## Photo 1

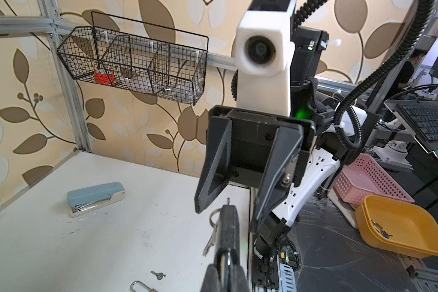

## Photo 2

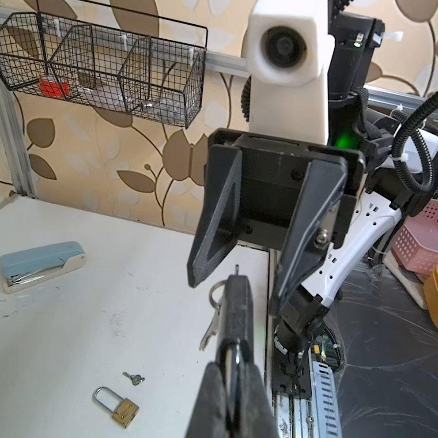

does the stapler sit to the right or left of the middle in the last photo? left
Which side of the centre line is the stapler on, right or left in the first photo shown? left
